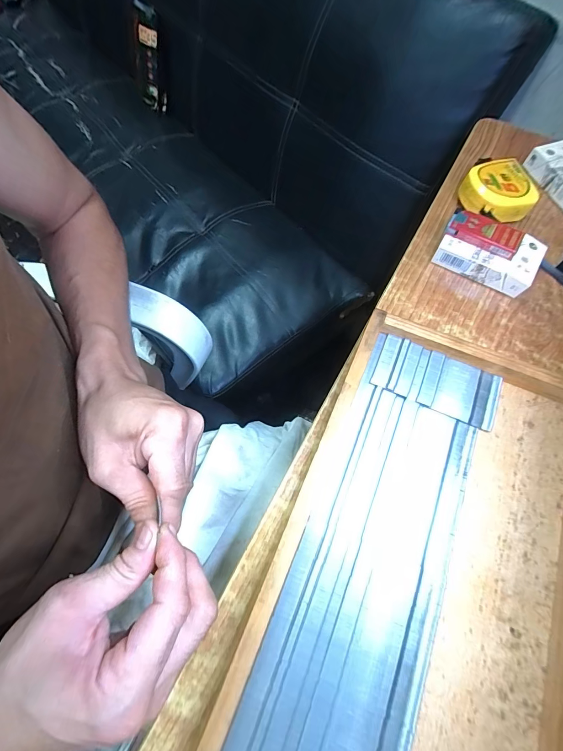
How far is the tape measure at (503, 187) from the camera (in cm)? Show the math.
Opposite edges: (457, 190), (539, 191)
Physical size ~ 8.8 cm
Size in pixels = sqrt((539 - 457)**2 + (191 - 190)**2) = 82 px
Focal length ~ 340 px
Distance = focal length * physical size / size in pixels = 340 * 8.8 / 82 = 36.5 cm
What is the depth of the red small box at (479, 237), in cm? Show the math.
Opposite edges: (451, 218), (519, 247)
Physical size ~ 7.1 cm
Size in pixels = sqrt((519 - 451)**2 + (247 - 218)**2) = 74 px
Distance = focal length * physical size / size in pixels = 340 * 7.1 / 74 = 32.6 cm
